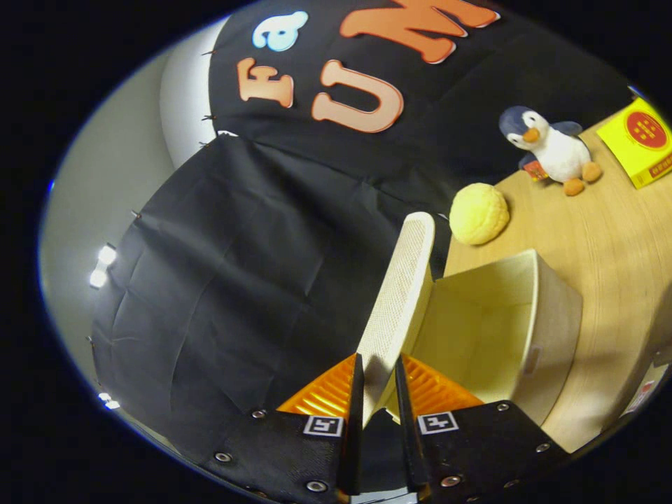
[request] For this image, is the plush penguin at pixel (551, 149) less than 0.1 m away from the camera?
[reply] No.
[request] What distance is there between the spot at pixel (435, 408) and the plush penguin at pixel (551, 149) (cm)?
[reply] My estimate is 49.0 cm.
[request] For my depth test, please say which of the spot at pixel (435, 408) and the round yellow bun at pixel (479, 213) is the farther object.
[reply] It's the round yellow bun at pixel (479, 213).
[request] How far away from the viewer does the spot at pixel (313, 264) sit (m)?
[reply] It's roughly 0.882 m from the lens.
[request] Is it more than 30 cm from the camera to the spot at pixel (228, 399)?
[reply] Yes.
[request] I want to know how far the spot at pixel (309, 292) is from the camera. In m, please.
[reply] About 0.843 m.
